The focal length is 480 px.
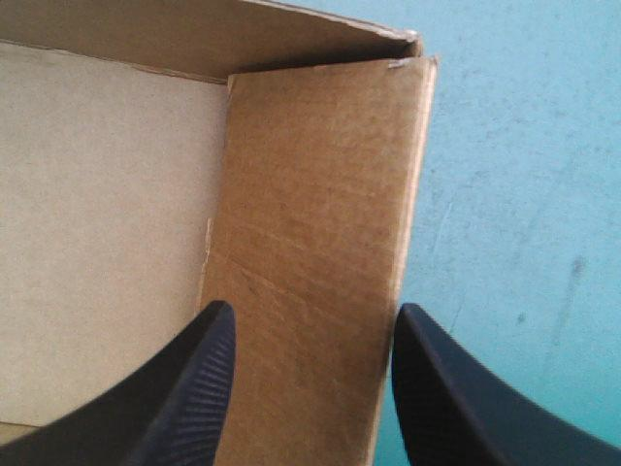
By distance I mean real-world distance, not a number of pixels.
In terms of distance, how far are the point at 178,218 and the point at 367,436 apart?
0.138 m

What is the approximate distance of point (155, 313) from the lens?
0.228 m

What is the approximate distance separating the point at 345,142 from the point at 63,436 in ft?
0.326

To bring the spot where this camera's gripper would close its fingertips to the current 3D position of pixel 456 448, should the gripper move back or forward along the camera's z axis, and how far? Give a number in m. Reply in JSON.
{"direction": "back", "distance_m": 0.046}

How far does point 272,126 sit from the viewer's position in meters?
0.173

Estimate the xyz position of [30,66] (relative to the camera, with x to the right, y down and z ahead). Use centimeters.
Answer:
(-12.3, -6.4, 21.4)

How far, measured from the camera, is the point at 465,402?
7.7 cm

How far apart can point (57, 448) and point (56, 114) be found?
19.1cm

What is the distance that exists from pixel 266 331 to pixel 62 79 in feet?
0.481

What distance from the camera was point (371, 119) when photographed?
13.1 cm

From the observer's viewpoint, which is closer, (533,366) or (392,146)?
(392,146)

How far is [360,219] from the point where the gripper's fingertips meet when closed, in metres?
0.033

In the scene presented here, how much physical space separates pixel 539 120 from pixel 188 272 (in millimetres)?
184

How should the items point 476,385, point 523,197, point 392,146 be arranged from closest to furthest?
point 476,385
point 392,146
point 523,197

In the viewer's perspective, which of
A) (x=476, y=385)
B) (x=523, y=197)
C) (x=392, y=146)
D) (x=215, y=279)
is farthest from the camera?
(x=523, y=197)

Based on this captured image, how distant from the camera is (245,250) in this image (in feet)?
0.601

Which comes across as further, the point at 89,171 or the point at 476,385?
the point at 89,171

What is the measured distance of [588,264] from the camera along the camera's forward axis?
0.242 metres

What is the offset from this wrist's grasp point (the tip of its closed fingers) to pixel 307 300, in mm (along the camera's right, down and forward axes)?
(-2, -4, 26)

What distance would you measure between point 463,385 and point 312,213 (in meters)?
0.077

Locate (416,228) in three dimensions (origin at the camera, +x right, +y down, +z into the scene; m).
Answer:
(0.053, 0.009, 0.235)

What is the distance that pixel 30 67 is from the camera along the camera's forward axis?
214 millimetres

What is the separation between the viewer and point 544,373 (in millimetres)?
245

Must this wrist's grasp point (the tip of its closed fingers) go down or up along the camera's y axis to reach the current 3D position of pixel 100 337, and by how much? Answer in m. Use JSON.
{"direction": "down", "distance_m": 0.028}

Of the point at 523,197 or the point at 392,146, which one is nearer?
the point at 392,146

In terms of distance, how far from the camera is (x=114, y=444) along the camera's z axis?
6.3 cm

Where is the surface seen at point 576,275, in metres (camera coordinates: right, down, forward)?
(0.134, 0.032, 0.242)
